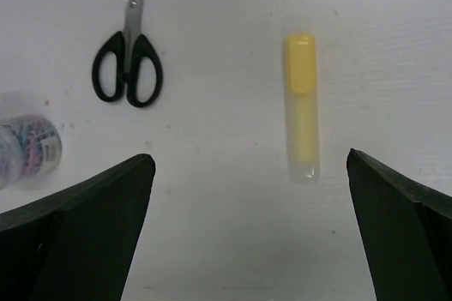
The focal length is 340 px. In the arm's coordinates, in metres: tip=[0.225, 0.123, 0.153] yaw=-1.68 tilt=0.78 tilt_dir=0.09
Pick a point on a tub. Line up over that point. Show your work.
Tub: at (20, 150)
Going straight down, the gripper lands at: (287, 121)
Error right in the picture: about -0.220 m
Error up in the picture: about -0.020 m
Picture right, in the arm's axes = (cos(yaw), sin(yaw)) = (cos(-1.68), sin(-1.68)) = (-0.109, -0.994)
Picture up, in the arm's axes = (-sin(yaw), cos(yaw)) = (0.994, -0.109)
Move = error right * picture right + error up * picture up = -0.220 * (-0.109, -0.994) + (-0.020) * (0.994, -0.109) = (0.004, 0.221) m
Target = tip + move = (0.225, 0.123) + (0.004, 0.221) = (0.229, 0.344) m
Length of the move = sqrt(0.004^2 + 0.221^2) = 0.221 m
Lined up to begin with (within 0.02 m)? 0.221 >= 0.02, so no
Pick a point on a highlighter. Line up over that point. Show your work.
Highlighter: at (300, 109)
Going straight down, the gripper lands at: (287, 121)
Error right in the picture: about 0.011 m
Error up in the picture: about 0.011 m
Picture right, in the arm's axes = (cos(yaw), sin(yaw)) = (cos(-1.68), sin(-1.68)) = (-0.109, -0.994)
Picture up, in the arm's axes = (-sin(yaw), cos(yaw)) = (0.994, -0.109)
Move = error right * picture right + error up * picture up = 0.011 * (-0.109, -0.994) + 0.011 * (0.994, -0.109) = (0.010, -0.012) m
Target = tip + move = (0.225, 0.123) + (0.010, -0.012) = (0.235, 0.111) m
Length of the move = sqrt(0.010^2 + (-0.012)^2) = 0.016 m
Lined up to begin with (within 0.02 m)? 0.016 < 0.02, so yes
